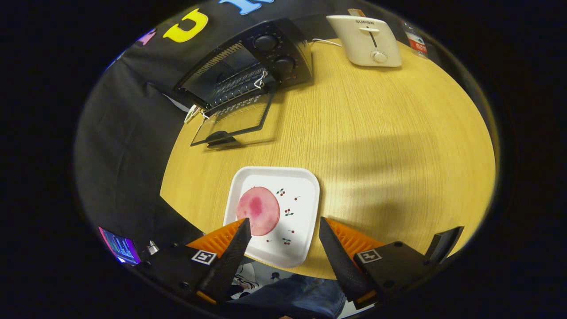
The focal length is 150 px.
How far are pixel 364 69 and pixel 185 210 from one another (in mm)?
605

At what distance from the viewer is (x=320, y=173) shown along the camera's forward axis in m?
0.190

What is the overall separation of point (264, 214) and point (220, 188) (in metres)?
0.136

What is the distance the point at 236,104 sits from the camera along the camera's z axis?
0.962 feet

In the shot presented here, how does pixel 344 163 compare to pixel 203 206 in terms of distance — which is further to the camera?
pixel 203 206

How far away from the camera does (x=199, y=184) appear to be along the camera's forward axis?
323mm

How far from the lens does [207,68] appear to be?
22.9cm

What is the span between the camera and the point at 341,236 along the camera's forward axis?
100 millimetres

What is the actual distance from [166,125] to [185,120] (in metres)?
0.316

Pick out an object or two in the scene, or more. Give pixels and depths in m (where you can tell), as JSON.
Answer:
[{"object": "white square plate", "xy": [301, 186], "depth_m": 0.190}, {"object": "black toaster oven", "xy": [248, 66]}, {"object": "wooden table", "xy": [398, 133], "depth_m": 0.152}]

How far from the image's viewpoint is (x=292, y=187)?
195 millimetres

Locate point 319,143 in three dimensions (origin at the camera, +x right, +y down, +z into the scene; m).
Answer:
(0.047, -0.037, 0.207)

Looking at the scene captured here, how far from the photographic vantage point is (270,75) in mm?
238

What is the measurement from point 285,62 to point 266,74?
0.066m

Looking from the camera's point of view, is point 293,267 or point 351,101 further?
point 351,101

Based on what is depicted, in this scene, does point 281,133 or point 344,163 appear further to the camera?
point 281,133

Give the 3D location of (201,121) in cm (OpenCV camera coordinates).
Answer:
(-32.8, -19.5, 46.5)

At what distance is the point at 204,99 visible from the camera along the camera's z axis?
1.082 ft
